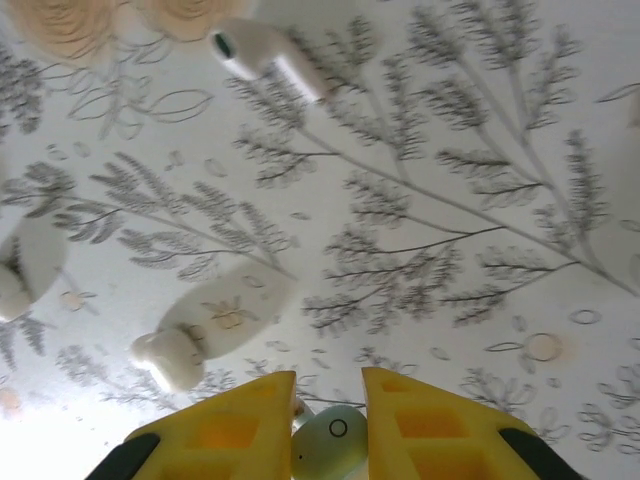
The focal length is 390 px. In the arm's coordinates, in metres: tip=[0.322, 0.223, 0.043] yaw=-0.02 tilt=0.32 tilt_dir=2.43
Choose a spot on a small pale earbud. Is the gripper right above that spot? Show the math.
Small pale earbud: at (330, 450)
Where the gripper would land: (349, 332)
Error right in the picture ≈ 0.002 m
Error up in the picture ≈ -0.009 m
Picture right, in the arm's axes = (cos(yaw), sin(yaw)) = (cos(-0.02), sin(-0.02)) = (1.000, -0.020)
Picture up, in the arm's axes = (-sin(yaw), cos(yaw)) = (0.020, 1.000)
Move = error right × picture right + error up × picture up = 0.002 × (1.000, -0.020) + (-0.009) × (0.020, 1.000) = (0.002, -0.009) m
Goal = tip + move = (0.322, 0.223) + (0.002, -0.009) = (0.324, 0.214) m
Length of the move = √(0.002² + (-0.009)²) = 0.009 m
Lined up (within 0.02 m)? 0.009 < 0.02, so yes
